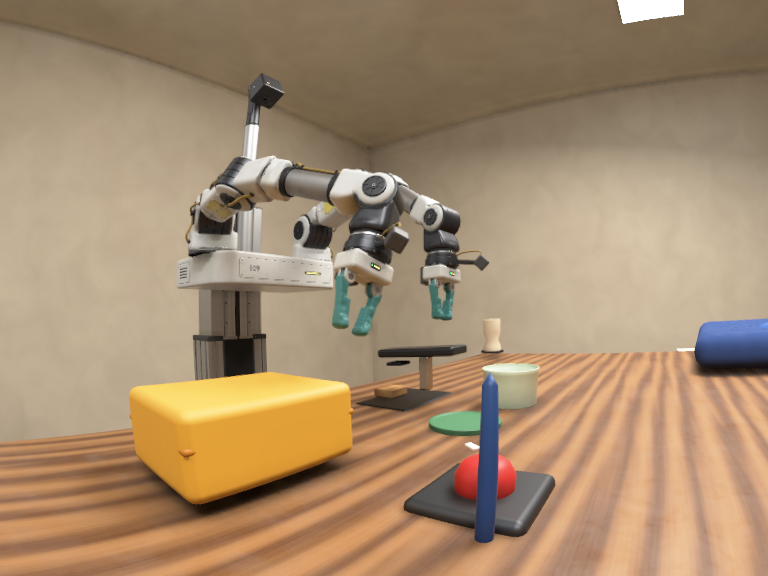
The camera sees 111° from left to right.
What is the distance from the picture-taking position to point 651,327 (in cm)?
281.2

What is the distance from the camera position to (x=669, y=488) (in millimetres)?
282

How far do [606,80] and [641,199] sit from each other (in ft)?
3.77

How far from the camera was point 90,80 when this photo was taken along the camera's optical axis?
2.06 m

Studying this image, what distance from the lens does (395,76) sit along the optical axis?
310.6 cm

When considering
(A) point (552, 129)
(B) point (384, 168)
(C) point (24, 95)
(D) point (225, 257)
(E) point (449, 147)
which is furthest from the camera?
(B) point (384, 168)

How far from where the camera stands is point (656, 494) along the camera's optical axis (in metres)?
0.28

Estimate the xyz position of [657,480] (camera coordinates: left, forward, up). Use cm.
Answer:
(-28.2, 30.5, -19.8)

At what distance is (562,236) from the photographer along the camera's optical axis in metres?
3.33

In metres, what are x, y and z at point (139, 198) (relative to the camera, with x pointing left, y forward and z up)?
(1.792, 2.467, 0.656)

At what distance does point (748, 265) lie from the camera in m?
2.28

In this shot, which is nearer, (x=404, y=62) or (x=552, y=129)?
(x=404, y=62)

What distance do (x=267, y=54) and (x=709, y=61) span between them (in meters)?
3.77

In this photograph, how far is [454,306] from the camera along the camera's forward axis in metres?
3.97

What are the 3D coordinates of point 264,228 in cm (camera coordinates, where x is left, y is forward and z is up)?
(107.6, 342.3, 53.6)

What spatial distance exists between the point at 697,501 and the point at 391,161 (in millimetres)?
4604

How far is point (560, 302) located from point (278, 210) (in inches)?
107.34

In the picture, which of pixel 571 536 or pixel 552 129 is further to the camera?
pixel 552 129

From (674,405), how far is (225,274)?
3.216 ft

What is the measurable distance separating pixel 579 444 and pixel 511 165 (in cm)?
362.3

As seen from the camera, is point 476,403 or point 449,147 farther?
point 449,147

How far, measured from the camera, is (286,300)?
3.59 meters

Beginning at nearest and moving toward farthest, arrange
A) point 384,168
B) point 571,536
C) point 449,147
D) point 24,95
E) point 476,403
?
point 571,536 → point 476,403 → point 24,95 → point 449,147 → point 384,168
